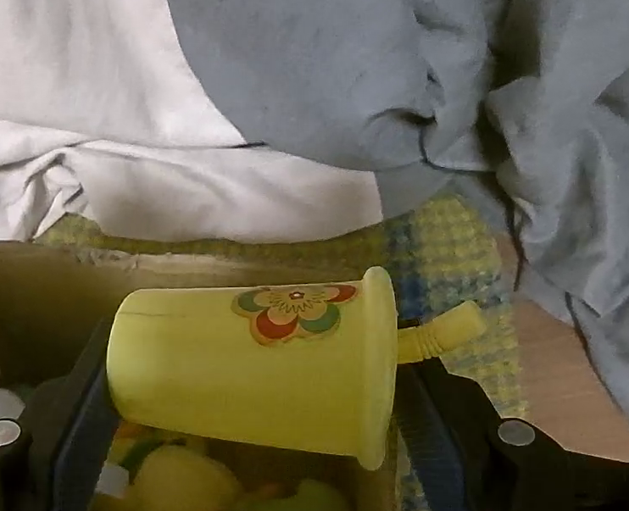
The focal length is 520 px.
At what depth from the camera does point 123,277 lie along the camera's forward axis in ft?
0.82

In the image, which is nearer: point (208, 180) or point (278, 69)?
point (278, 69)

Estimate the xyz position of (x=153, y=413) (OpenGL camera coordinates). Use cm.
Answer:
(-3.2, -3.3, -9.9)

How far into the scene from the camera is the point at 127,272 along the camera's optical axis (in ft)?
0.81

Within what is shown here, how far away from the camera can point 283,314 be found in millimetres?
97

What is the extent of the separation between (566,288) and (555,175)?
3.65 inches

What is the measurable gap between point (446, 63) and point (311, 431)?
0.998 feet

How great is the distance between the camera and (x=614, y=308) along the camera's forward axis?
1.248 feet

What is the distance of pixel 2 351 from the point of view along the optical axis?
0.30 m

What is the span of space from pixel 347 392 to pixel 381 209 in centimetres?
38.8

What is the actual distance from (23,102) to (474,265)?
39.2cm

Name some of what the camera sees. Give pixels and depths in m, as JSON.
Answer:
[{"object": "yellow plastic cup", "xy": [249, 360], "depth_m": 0.095}]

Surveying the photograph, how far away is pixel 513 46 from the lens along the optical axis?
318 mm

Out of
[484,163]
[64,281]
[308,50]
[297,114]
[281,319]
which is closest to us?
[281,319]

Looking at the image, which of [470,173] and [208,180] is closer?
[208,180]

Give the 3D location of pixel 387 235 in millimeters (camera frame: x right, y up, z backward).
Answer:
(66, 18, -468)

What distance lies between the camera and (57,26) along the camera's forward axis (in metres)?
0.30

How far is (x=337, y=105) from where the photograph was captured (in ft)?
1.14
